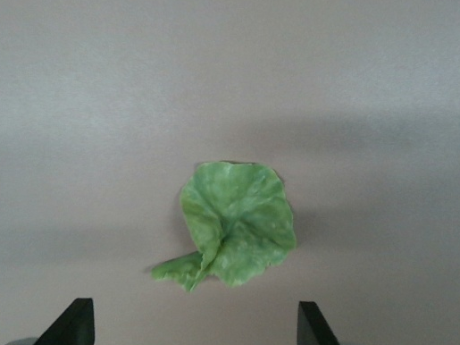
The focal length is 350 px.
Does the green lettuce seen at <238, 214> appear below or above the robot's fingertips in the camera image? Above.
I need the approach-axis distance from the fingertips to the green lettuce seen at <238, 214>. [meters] 0.141 meters.
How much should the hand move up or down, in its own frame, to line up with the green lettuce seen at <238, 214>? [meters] Up: 0.026 meters.
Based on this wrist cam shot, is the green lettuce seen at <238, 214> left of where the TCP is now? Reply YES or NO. NO.
